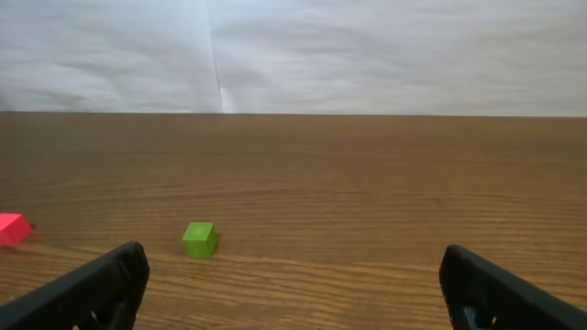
**Suppose the green cube at pixel 200,237 is rotated so it points at the pink cube at pixel 15,227. Does it then point left or right in the camera's view? Return JSON.**
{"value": "left"}

**With zero at the image's left edge, would a horizontal ruler reading at the pink cube at pixel 15,227 exceed one at the green cube at pixel 200,237? Return JSON.**
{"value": "no"}

